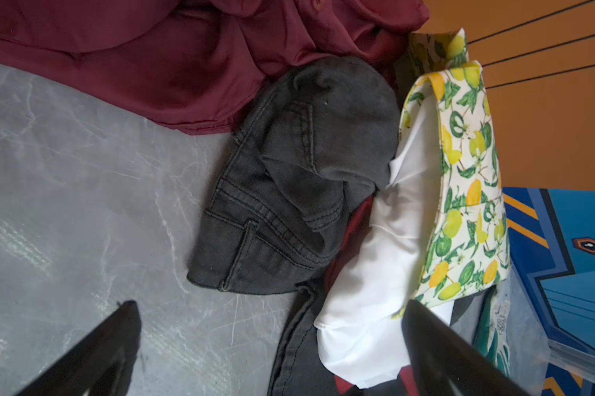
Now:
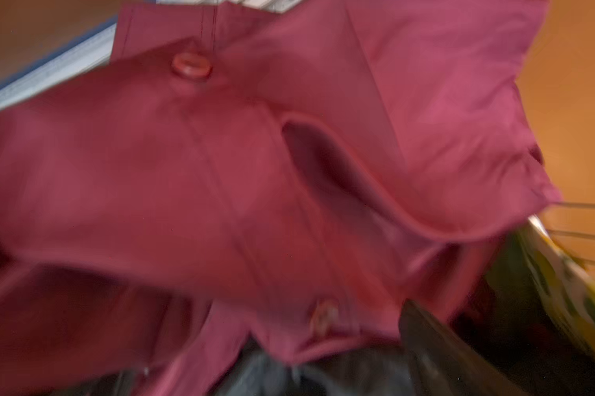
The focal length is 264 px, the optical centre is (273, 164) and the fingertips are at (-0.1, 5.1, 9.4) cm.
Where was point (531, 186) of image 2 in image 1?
[414, 5]
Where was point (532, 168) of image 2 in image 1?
out of view
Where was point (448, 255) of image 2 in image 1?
[373, 34]
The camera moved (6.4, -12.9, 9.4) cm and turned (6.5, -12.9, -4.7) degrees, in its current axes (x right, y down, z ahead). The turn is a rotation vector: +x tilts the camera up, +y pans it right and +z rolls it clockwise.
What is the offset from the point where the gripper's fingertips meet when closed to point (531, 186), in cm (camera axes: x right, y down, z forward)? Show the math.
Same point in image 1: (414, 5)
Lens distortion: small, but non-square pixels can throw off triangulation
Depth by eye: about 16.7 cm
Right of the camera = (x - centre x) * depth / focal length = (531 - 273) * 16.7 / 264 = 16.3 cm
Down from the camera = (y - centre y) * depth / focal length = (186 - 164) * 16.7 / 264 = 1.4 cm
From the fingertips = (right, down, depth) - fingertips = (16.3, 1.4, 16.7) - (-0.1, 5.1, 9.4) = (16.4, -3.7, 7.3) cm
Is that point where the fingertips would close? no
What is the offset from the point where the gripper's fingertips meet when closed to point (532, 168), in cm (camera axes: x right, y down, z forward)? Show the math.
Same point in image 1: out of view, so can't triangulate
Depth by eye: about 17.1 cm
Right of the camera = (x - centre x) * depth / focal length = (532 - 273) * 17.1 / 264 = 16.8 cm
Down from the camera = (y - centre y) * depth / focal length = (168 - 164) * 17.1 / 264 = 0.3 cm
From the fingertips = (right, down, depth) - fingertips = (16.8, 0.3, 17.1) - (-0.1, 5.1, 9.4) = (16.9, -4.8, 7.7) cm
Is that point where the fingertips would close? no
